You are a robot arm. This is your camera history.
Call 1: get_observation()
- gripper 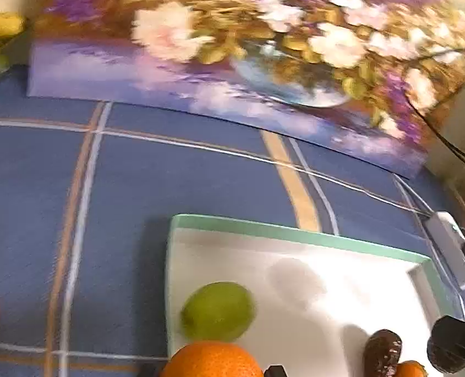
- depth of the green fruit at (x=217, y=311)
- Approximately 18.7cm.
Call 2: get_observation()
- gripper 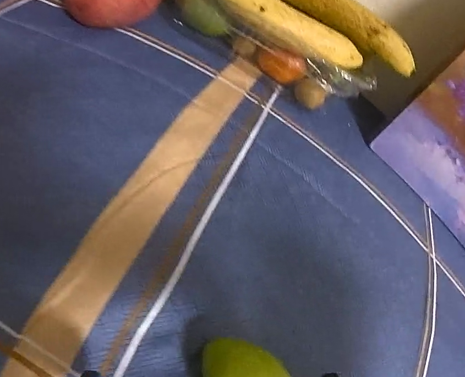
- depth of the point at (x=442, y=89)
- Approximately 26.1cm.
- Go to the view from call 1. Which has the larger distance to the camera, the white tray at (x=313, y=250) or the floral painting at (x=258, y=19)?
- The floral painting.
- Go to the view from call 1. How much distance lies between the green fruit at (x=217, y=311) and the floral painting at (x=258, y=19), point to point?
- Approximately 32.7cm.
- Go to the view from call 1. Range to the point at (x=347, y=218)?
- Approximately 36.3cm.
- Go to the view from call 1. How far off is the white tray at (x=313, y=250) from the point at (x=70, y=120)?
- Approximately 27.5cm.
